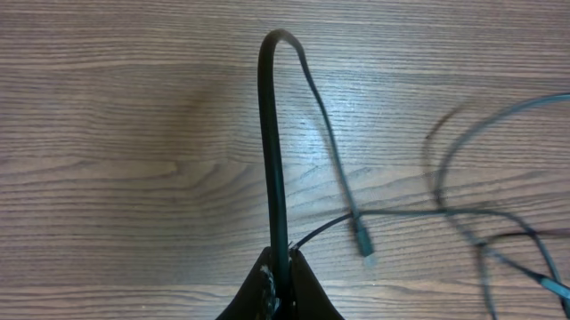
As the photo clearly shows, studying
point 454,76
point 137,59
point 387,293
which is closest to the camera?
point 137,59

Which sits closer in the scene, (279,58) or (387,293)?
(279,58)

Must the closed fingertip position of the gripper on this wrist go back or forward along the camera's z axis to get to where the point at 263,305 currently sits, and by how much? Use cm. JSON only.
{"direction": "back", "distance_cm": 3.5}

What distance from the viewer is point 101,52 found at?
0.828ft

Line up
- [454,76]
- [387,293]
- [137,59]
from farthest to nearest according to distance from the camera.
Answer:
1. [387,293]
2. [454,76]
3. [137,59]

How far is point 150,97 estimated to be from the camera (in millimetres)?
260

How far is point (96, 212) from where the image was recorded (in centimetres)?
26.9

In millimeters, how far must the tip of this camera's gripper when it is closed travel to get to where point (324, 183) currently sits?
192

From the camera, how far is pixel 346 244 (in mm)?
292

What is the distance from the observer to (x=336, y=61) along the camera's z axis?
0.882 feet

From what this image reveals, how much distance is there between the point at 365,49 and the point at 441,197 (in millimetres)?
167

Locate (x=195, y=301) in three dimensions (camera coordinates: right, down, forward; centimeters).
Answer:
(-9.0, 14.1, 28.7)

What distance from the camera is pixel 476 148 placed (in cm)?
29.0

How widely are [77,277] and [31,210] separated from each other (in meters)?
0.076

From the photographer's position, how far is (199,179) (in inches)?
10.73

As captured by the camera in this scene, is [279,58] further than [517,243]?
No

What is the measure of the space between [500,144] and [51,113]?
43.1 centimetres

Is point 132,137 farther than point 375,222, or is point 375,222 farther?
point 375,222

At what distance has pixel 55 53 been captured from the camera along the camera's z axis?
9.83 inches

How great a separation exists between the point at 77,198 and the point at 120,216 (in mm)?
42

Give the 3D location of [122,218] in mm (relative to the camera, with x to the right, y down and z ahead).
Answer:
(-154, 55, 272)

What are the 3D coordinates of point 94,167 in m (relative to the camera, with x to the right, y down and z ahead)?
(-0.176, 0.006, 0.264)

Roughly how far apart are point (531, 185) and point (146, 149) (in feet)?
1.275

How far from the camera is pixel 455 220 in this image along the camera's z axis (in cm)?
29.8

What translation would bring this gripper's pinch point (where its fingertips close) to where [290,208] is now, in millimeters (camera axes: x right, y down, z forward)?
(6, 13, 188)

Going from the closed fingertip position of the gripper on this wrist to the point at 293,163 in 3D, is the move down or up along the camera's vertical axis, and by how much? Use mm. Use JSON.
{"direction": "up", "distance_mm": 31}

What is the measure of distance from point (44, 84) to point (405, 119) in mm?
332
